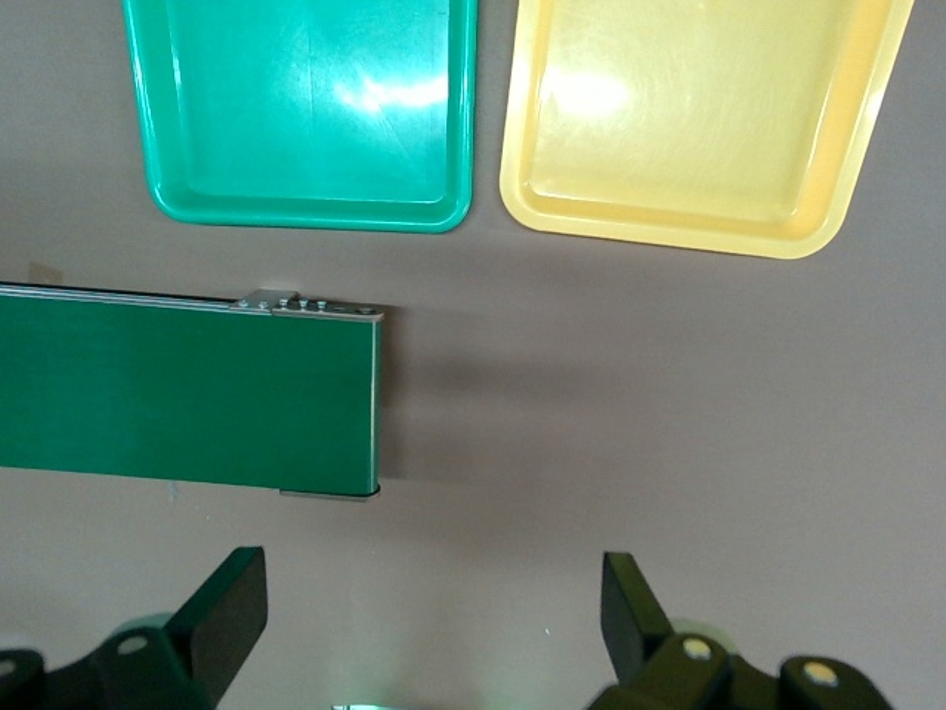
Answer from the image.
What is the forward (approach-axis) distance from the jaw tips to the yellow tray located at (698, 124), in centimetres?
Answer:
About 29.6 cm.
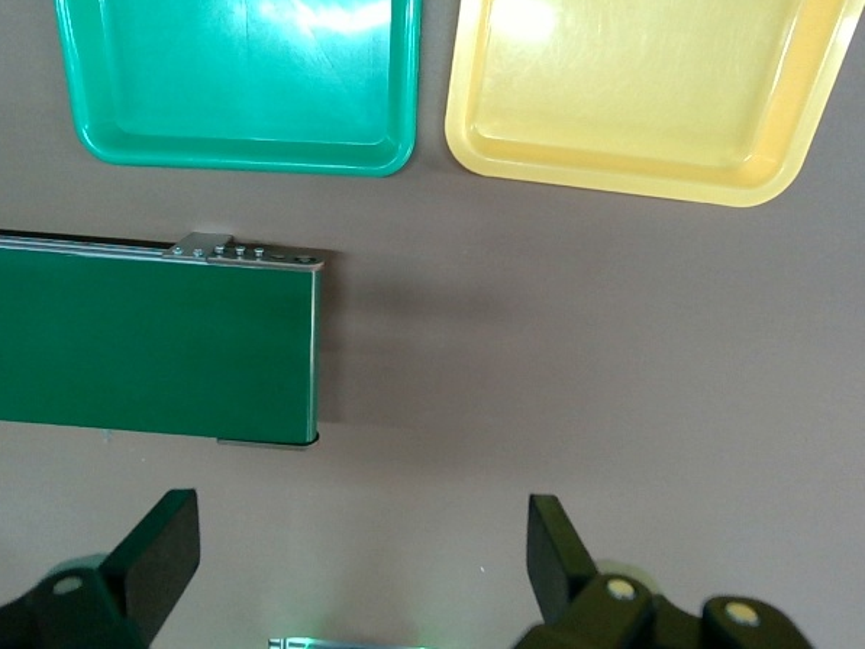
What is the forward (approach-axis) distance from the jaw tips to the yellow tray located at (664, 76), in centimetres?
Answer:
About 26.9 cm.
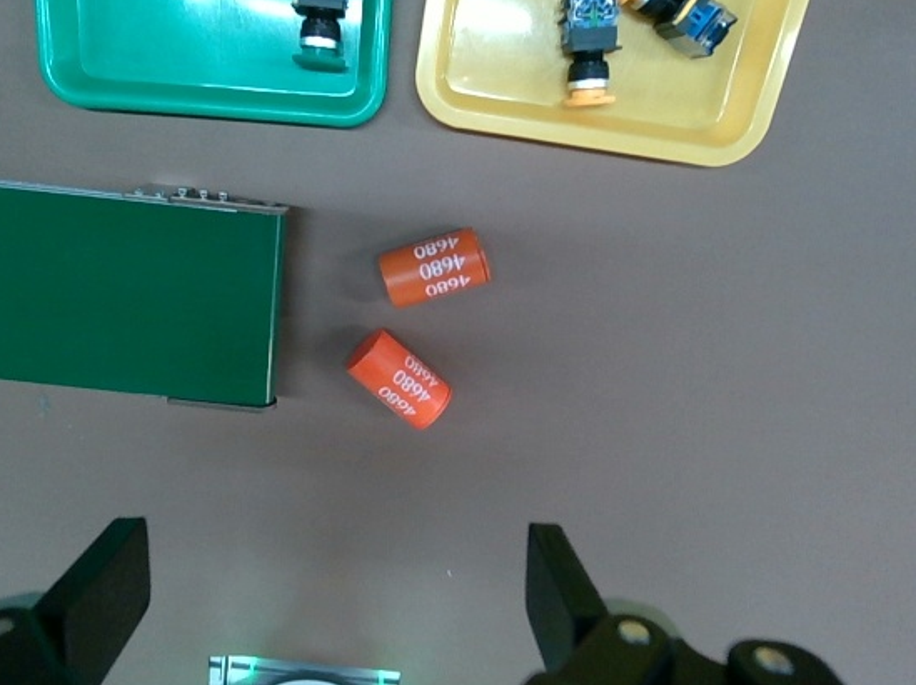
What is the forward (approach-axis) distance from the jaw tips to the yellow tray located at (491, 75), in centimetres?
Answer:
About 35.0 cm.
